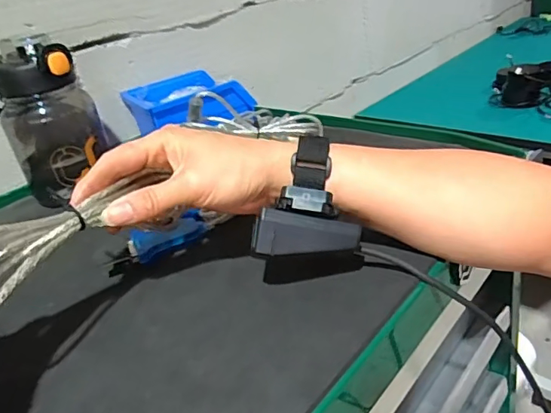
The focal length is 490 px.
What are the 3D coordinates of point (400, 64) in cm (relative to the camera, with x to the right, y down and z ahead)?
(29.2, -33.1, 110.2)

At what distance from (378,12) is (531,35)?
0.618m

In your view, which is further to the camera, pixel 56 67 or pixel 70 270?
pixel 56 67

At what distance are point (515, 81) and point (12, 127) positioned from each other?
0.832m

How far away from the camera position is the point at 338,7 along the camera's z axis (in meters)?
0.931

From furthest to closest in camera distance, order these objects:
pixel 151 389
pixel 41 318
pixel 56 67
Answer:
1. pixel 56 67
2. pixel 41 318
3. pixel 151 389

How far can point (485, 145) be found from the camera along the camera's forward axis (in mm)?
813

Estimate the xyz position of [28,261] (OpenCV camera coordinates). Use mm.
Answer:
(-139, 30, 305)

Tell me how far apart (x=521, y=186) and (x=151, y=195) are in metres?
0.250

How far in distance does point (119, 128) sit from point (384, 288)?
0.466 metres

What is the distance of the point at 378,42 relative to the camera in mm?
1037

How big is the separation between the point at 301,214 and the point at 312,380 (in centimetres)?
10.2

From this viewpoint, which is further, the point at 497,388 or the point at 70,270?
the point at 497,388

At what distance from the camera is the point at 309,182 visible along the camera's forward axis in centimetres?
34.3

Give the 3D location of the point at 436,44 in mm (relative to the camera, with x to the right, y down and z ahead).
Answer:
(412, -413, 1196)

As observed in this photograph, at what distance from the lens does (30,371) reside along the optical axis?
0.345 metres

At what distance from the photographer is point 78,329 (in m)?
0.370

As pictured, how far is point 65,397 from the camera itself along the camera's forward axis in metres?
0.314

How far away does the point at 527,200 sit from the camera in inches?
12.64

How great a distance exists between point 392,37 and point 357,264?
2.795ft

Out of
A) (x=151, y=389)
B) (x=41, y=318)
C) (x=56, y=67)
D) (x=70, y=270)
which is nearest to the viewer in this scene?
(x=151, y=389)

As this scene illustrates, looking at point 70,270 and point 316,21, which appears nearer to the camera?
point 70,270

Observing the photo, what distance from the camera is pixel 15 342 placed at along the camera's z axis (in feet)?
1.240
